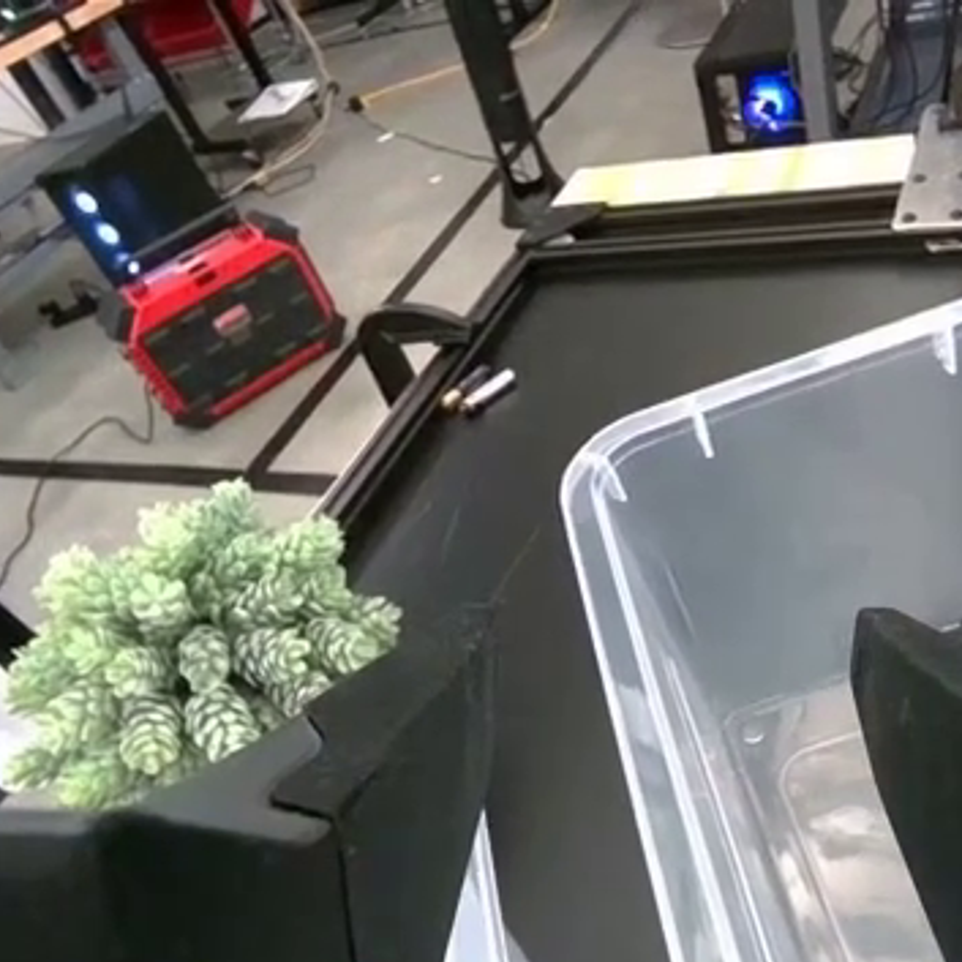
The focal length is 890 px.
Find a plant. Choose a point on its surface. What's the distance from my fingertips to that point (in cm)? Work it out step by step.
Where the fingertips would meet: at (681, 652), depth: about 11.0 cm
Plant: at (213, 625), depth: about 33.9 cm
Ahead = object depth - fingertip depth = 33.9 - 11.0 = 22.9 cm
Right of the fingertips: about -15.9 cm
Down from the fingertips: about 3.0 cm
Straight-line distance = sqrt(ahead^2 + right^2 + down^2) = sqrt(22.9^2 + (-15.9)^2 + 3.0^2) = 28.0 cm
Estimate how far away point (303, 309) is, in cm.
241.0
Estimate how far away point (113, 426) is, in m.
2.515
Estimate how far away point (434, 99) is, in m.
3.975
